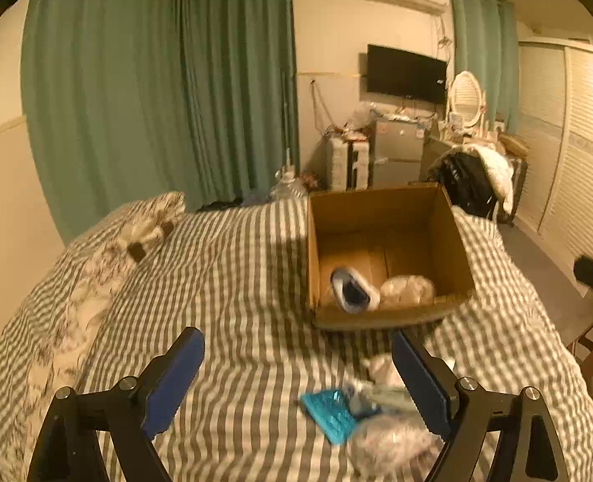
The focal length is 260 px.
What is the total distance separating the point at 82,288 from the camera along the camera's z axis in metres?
0.349

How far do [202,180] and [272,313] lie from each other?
209.6 cm

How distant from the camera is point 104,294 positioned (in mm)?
363

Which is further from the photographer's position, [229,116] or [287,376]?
[229,116]

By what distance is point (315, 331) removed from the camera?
33.4cm

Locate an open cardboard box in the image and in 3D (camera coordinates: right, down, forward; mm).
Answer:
(391, 313), at (112, 84, 280)

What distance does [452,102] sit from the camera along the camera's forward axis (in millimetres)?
1693

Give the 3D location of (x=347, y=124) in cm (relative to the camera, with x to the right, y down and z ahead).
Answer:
(41.0, -95.2, 190.4)

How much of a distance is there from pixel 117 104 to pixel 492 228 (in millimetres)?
1633

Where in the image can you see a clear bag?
(387, 447)

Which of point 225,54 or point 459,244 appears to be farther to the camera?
point 225,54

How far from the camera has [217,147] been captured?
2.079 metres

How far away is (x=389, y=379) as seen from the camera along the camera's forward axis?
0.262 metres

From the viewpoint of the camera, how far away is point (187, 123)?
186.5 centimetres

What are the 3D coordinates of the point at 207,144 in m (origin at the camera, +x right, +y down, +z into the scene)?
(-0.773, -0.857, 2.049)

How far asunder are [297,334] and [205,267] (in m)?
0.230

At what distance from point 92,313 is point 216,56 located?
2.141 metres

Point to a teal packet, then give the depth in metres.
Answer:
(328,413), 0.217 metres

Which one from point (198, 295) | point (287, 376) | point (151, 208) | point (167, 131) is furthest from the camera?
point (167, 131)

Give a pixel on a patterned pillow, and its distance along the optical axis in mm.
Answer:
(99, 263), 399 mm

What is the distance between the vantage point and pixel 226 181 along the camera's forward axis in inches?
88.09
